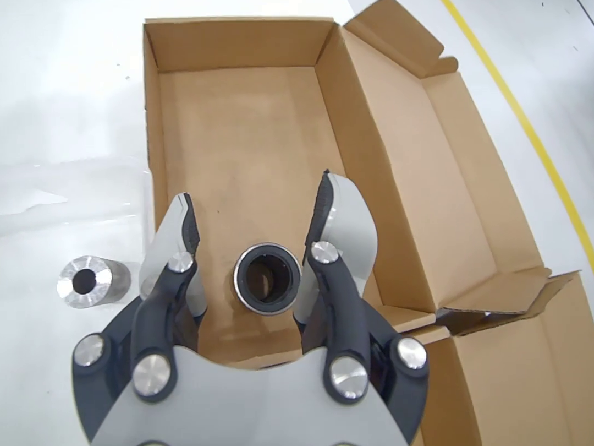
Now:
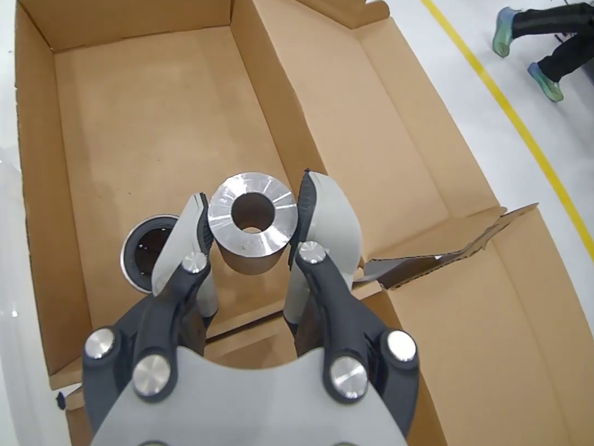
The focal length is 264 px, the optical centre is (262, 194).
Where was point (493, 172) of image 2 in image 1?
hidden
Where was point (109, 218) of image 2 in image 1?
[200, 232]
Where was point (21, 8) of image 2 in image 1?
[146, 33]
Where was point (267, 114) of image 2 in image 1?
[344, 154]
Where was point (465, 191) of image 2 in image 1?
[514, 248]
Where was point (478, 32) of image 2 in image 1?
[524, 81]
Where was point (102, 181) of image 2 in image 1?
[195, 197]
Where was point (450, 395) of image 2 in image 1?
[494, 437]
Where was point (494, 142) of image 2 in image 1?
[529, 190]
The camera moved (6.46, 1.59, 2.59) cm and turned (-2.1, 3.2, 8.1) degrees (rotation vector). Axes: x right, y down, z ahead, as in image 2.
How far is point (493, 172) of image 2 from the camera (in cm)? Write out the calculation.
In image 1: hidden, so can't triangulate
Estimated depth ≈ 111.2 cm
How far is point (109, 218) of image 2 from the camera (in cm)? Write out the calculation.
In image 1: (200, 232)
Lens distortion: small
Corrected for the turn = (200, 232) rotated by (2.1, -3.2, -8.1) degrees = (190, 232)
Parallax in x = 190 - 109 = 81 px
Pixels from centre = 190 - 262 = -72 px
Depth = (focal length · move right - pixels from centre · move ahead) / parallax = (264 · 6.46 - (-72) · 2.59) / 81 = (1705.44 - (-186.48)) / 81 = 1891.92 / 81 = 23.4 cm
